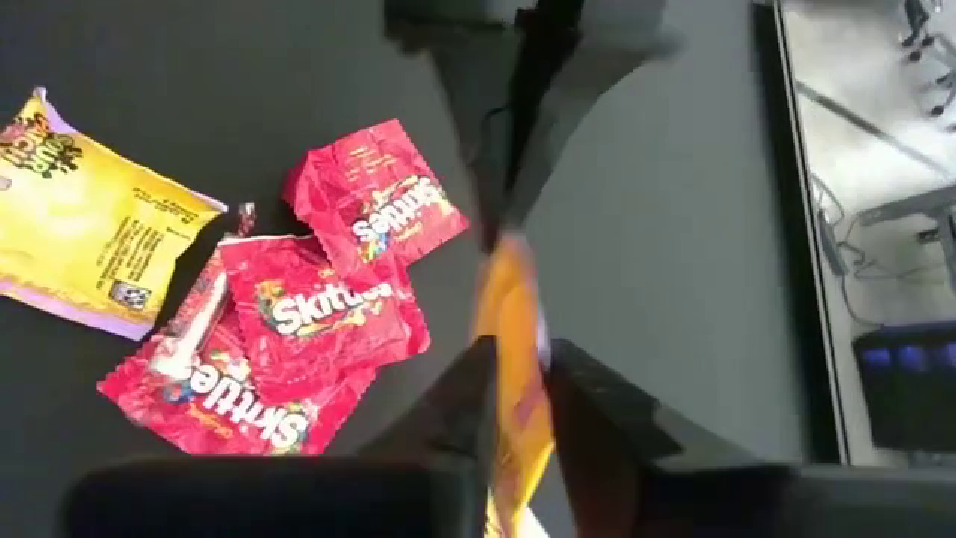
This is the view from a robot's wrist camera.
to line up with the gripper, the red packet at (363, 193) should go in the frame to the right.
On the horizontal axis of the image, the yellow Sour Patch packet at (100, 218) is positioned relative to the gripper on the left.
